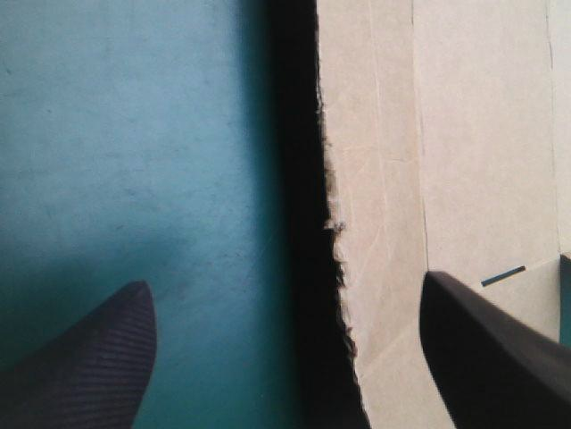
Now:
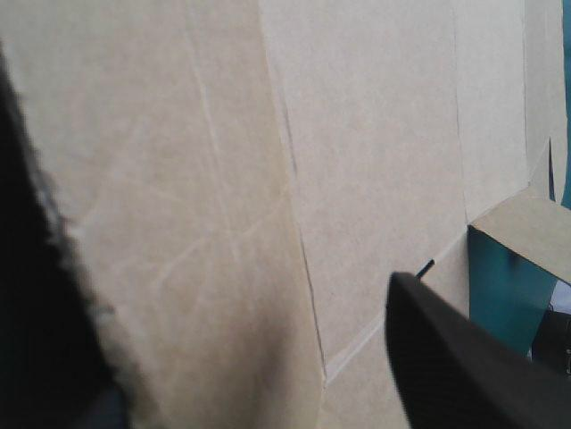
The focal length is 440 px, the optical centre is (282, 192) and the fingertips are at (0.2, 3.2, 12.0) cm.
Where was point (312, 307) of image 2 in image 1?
[426, 249]
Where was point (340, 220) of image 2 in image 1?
[450, 199]
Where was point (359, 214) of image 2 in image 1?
[465, 202]
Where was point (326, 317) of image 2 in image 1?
[434, 262]
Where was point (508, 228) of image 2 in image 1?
out of view
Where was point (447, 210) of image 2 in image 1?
[540, 232]
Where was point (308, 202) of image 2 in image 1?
[429, 177]
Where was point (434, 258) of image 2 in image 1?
[525, 266]
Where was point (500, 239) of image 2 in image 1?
out of view
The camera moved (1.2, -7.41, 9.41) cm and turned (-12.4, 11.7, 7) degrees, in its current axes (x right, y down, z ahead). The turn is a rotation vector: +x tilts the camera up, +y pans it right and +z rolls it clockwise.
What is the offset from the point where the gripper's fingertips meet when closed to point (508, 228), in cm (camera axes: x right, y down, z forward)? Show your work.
Same point in image 1: out of view, so can't triangulate
Depth by eye ~ 31.8 cm
Right of the camera ~ 16.1 cm
Down from the camera ~ 2.6 cm
From the fingertips = (right, down, depth) - fingertips = (16.1, 2.6, 31.8) - (0.2, 3.2, 12.0) = (15.9, -0.6, 19.8) cm
If I closed now, would that point be between the fingertips? no
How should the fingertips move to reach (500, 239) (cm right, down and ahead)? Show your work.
Same point in image 1: out of view, so can't triangulate
Depth by eye ~ 29.9 cm
Right of the camera ~ 14.6 cm
Down from the camera ~ 3.2 cm
From the fingertips = (right, down, depth) - fingertips = (14.6, 3.2, 29.9) - (0.2, 3.2, 12.0) = (14.4, 0.0, 17.9) cm
If I closed now, would that point be between the fingertips? no
